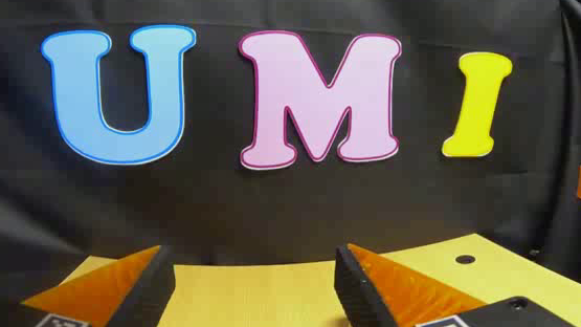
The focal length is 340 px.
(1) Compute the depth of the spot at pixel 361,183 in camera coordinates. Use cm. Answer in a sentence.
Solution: Measured from the camera, the spot at pixel 361,183 is 78.2 cm away.
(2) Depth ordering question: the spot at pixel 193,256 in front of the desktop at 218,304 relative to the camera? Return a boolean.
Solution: False
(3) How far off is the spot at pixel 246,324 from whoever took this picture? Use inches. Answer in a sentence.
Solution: The spot at pixel 246,324 lies at roughly 23.7 in from the camera.
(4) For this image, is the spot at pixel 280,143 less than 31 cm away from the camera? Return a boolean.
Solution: False
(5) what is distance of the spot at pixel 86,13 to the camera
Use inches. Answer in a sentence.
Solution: From the viewpoint of this photo, the spot at pixel 86,13 is 20.7 in away.
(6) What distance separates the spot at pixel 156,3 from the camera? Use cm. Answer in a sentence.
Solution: The z-distance from the camera to the spot at pixel 156,3 is 55.1 cm.
